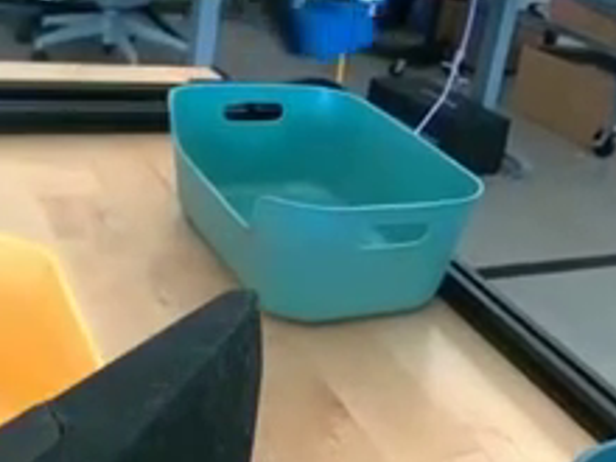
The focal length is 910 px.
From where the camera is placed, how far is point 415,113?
125.44 inches

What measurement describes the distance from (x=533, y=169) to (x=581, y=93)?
53.0 cm

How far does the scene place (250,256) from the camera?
1.614 feet

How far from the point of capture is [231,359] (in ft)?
0.302

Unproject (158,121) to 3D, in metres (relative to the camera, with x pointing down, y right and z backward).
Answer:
(-0.088, -0.117, -0.729)

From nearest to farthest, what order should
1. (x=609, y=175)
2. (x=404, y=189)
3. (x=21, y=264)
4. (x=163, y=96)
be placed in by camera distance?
1. (x=21, y=264)
2. (x=404, y=189)
3. (x=163, y=96)
4. (x=609, y=175)

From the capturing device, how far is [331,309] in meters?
0.495

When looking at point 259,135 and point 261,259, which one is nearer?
point 261,259

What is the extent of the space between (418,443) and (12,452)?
36.4 centimetres

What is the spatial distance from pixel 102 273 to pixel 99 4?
3356 millimetres

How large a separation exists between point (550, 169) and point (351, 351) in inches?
116.26

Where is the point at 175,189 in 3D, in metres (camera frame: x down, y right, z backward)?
(-0.030, -0.090, -0.639)

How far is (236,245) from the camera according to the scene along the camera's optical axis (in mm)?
505

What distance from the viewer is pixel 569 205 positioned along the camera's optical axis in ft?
9.779

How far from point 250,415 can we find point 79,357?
23.4cm

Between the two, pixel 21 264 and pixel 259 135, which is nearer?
pixel 21 264

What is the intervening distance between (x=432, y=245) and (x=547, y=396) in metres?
0.101

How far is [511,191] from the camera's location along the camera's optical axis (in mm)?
3002

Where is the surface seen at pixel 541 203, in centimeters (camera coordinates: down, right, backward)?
(-9.3, 78.0, -293.9)

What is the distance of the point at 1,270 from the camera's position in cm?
36.8

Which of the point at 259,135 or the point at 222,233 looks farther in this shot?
the point at 259,135

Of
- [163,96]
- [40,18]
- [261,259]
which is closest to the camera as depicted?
[261,259]

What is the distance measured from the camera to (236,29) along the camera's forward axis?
13.232ft
